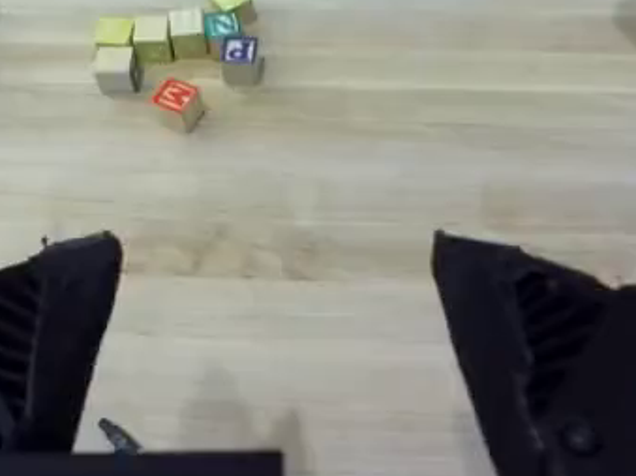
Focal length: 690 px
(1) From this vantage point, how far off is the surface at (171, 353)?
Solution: 48.2 cm
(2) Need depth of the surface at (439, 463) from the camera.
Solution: 45.4 cm
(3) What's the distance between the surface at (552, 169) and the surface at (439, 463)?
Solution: 25.0 cm
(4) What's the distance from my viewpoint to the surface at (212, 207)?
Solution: 53.5 cm
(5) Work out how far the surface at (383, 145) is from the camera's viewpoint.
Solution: 56.6 cm
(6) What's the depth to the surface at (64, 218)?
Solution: 52.7 cm
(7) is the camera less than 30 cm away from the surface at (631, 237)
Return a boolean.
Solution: false
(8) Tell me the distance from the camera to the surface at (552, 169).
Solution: 55.8 cm
